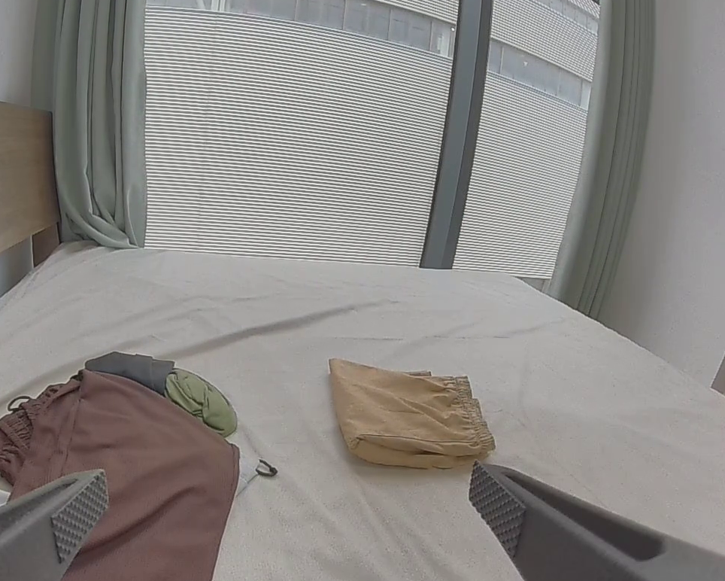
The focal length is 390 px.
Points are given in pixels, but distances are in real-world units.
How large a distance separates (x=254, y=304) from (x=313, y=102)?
93.4 centimetres

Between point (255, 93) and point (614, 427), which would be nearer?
point (614, 427)

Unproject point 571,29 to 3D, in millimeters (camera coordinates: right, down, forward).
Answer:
(1173, -1344, 1757)

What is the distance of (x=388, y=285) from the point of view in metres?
1.38

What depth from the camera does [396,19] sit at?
4.889 feet

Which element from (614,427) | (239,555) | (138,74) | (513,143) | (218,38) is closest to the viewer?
(239,555)

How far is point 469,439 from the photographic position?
0.57 m

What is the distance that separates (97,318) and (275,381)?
428 millimetres

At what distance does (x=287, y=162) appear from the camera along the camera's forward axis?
1.50 meters

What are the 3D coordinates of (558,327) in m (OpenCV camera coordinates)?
(0.659, 0.121, 1.273)

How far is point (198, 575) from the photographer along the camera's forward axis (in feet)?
1.00

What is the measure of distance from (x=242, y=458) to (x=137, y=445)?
14.1 centimetres

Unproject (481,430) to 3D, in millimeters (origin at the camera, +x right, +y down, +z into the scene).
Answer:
(191, 215, 596)

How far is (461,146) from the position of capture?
1688 mm

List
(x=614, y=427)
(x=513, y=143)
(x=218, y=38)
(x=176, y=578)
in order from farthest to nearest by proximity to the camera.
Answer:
(x=513, y=143), (x=218, y=38), (x=614, y=427), (x=176, y=578)

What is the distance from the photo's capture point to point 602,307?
2.22 m

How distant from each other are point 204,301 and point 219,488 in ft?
2.05

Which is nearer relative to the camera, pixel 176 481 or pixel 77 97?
pixel 176 481

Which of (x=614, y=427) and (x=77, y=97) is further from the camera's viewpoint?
(x=77, y=97)

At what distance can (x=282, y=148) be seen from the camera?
1.48 m

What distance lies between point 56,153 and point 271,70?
85.4 cm

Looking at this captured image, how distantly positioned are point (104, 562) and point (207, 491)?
138 millimetres

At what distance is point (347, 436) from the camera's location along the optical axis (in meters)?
0.54
